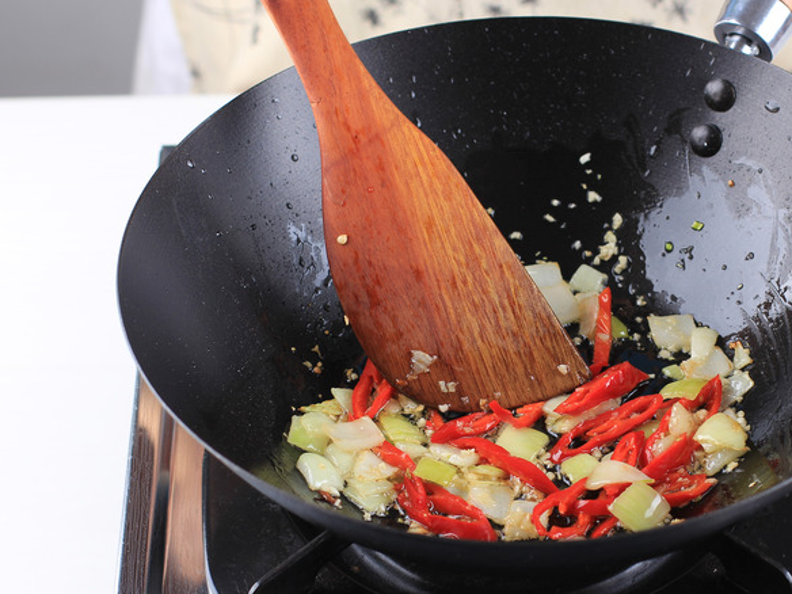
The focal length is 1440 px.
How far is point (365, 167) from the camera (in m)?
0.56
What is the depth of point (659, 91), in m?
0.61
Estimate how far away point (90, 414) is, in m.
0.59
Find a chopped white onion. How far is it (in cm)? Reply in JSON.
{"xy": [615, 473], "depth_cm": 54.4}
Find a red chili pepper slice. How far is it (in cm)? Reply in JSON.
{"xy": [605, 427], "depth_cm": 57.9}
